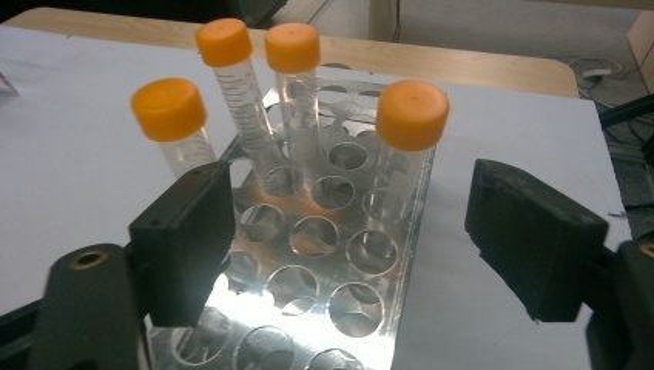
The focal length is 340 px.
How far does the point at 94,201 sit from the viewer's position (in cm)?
25.0

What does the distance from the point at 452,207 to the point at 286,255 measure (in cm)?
14.3

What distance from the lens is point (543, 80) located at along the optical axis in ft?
1.13

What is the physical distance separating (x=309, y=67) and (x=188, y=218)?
0.269 ft

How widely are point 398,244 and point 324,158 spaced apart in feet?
0.19

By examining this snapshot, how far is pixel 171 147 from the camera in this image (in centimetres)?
10.9

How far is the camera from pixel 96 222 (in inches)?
9.34

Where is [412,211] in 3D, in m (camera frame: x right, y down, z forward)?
(0.036, 0.011, 0.139)

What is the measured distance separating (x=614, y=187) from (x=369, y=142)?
0.628ft

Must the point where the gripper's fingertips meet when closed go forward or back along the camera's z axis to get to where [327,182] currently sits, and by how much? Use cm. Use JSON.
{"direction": "forward", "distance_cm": 4.1}

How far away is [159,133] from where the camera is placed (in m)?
0.10

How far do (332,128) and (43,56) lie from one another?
0.43 m

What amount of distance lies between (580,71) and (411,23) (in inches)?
33.28

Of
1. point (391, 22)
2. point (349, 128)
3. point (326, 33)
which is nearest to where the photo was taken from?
point (349, 128)

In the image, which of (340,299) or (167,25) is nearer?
(340,299)

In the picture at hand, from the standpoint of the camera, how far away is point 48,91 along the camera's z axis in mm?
352

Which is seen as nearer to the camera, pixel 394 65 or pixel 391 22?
pixel 394 65

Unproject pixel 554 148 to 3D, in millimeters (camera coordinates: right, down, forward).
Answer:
(176, -28, 257)

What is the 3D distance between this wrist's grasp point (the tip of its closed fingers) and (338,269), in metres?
0.03

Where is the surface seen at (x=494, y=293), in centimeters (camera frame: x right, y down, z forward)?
(9.6, 6.2, 19.1)

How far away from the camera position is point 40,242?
0.23m

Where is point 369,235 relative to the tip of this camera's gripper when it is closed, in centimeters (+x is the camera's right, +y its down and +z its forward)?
(0.8, 1.3, 2.1)

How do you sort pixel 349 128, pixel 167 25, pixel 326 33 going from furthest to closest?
pixel 326 33 > pixel 167 25 > pixel 349 128

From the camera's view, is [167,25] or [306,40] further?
[167,25]

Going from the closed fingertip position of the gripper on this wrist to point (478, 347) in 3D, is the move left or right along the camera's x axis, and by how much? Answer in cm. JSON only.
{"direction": "right", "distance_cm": 7.0}

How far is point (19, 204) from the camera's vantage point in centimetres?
25.3

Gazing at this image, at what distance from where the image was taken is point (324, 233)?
0.14 m
